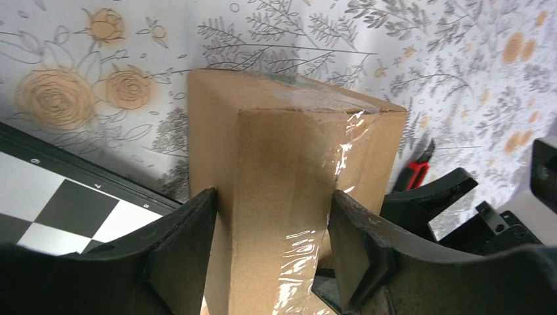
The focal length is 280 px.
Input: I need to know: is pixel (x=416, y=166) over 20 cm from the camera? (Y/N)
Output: Y
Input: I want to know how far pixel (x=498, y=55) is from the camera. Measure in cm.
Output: 36.1 cm
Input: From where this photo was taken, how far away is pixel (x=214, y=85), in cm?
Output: 14.6 cm
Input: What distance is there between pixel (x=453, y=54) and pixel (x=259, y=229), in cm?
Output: 32.4 cm
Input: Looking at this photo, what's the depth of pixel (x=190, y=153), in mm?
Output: 217 mm
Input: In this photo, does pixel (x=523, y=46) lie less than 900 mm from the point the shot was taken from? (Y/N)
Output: Y
